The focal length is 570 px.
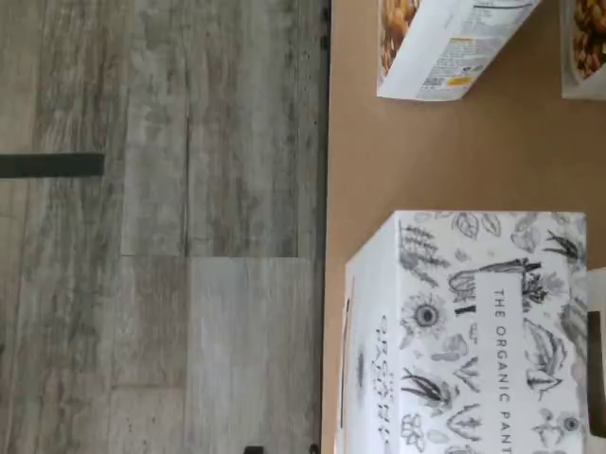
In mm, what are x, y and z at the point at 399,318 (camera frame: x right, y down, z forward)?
(29, 26, 187)

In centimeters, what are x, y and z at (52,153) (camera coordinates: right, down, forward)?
(-20.1, -6.5, 44.7)

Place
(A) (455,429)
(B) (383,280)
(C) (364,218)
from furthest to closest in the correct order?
(C) (364,218) > (B) (383,280) > (A) (455,429)

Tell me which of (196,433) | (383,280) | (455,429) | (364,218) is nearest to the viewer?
(455,429)

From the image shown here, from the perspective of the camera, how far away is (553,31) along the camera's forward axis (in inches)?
15.77

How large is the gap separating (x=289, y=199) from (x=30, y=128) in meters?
0.209

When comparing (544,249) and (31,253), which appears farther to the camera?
(31,253)

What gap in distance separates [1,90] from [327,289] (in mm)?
307

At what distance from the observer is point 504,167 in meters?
0.385

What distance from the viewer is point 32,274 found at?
0.431m

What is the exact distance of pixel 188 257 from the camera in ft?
1.441

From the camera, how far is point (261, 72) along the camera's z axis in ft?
1.532

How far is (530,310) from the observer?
18.2 centimetres

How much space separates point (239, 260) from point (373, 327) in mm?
233

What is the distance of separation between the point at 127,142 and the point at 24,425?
22.2cm

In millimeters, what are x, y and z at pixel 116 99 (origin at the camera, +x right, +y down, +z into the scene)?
(-154, -109, 456)

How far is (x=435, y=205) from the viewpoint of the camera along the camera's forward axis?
380 mm

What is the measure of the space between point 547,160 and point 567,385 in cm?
24.6

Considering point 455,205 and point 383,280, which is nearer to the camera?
point 383,280

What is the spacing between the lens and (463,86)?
0.365m

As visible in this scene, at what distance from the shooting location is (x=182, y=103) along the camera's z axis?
18.07 inches

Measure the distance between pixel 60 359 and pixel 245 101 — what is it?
242 mm

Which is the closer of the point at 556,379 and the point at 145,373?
the point at 556,379
